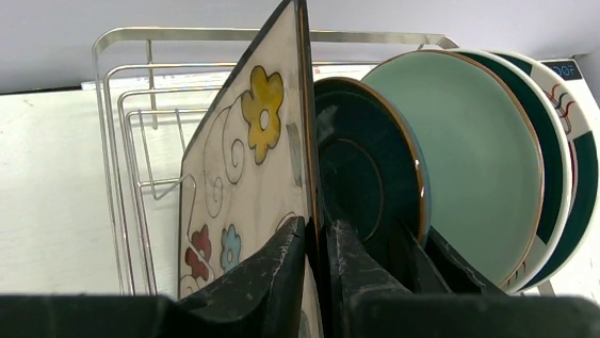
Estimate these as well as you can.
(1) Side offset from my fingertips to the green plate near column 472, row 128? Report lengths in inches. Digits only. Positive means right.
Solution: +4.0
(2) Sideways move to line up with the small blue-grey round plate near column 373, row 169, please. Report lengths in inches. Digits only. Count right as positive.
Solution: +1.1
